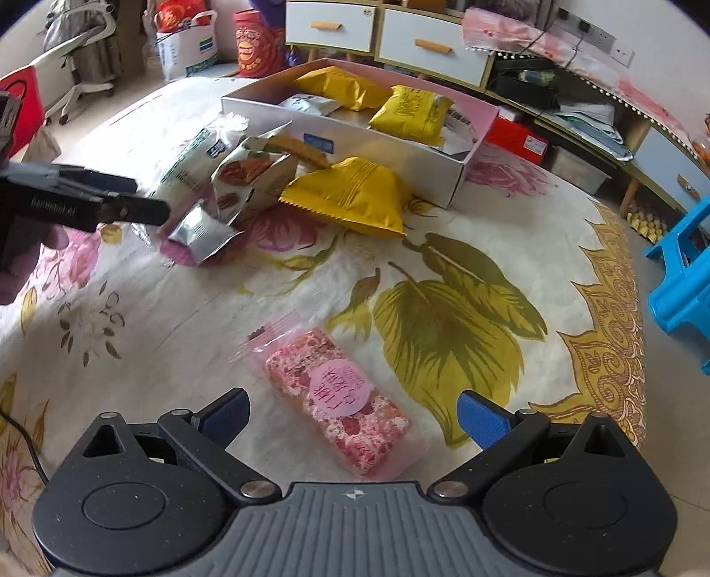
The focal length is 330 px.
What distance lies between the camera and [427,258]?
8.96 inches

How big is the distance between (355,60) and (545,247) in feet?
3.762

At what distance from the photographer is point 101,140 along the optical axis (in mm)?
321

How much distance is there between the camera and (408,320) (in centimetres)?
19.9

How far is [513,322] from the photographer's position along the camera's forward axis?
20.5cm

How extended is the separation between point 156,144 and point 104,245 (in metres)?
0.169

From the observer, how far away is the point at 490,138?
94.2 cm

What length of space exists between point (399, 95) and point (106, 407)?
330 millimetres

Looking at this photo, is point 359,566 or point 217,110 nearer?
point 359,566

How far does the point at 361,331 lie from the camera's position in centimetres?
19.1

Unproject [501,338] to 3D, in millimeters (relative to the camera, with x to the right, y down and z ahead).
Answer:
(93, 16, 197)

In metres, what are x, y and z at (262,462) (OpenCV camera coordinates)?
(-0.047, 0.073, 0.146)

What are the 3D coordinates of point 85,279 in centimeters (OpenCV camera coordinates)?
(-21.4, -2.7, 19.4)

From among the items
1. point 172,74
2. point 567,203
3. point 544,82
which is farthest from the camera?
point 172,74

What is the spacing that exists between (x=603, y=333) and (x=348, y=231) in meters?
0.216

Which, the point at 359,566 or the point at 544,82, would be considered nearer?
the point at 359,566

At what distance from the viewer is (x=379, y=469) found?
14.9cm

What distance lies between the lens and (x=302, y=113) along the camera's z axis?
0.800 ft

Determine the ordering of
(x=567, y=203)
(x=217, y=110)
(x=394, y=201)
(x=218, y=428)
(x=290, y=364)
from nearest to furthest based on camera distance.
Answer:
(x=218, y=428) < (x=290, y=364) < (x=394, y=201) < (x=567, y=203) < (x=217, y=110)

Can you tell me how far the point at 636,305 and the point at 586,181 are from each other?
96.3cm

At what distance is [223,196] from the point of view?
209mm

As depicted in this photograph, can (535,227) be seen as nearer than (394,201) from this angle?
No

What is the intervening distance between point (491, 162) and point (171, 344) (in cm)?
34.8
